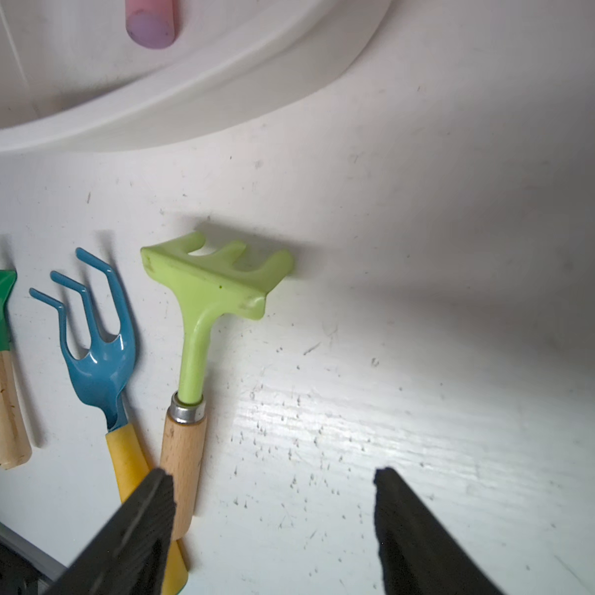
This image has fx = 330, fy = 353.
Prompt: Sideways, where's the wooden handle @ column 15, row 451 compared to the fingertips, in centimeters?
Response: Just about 20.4 cm left.

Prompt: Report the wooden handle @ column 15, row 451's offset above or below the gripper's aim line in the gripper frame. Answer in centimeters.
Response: It's 13.5 cm down in the gripper's frame.

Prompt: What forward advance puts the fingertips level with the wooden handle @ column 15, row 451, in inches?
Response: About 4.8 in along the axis.

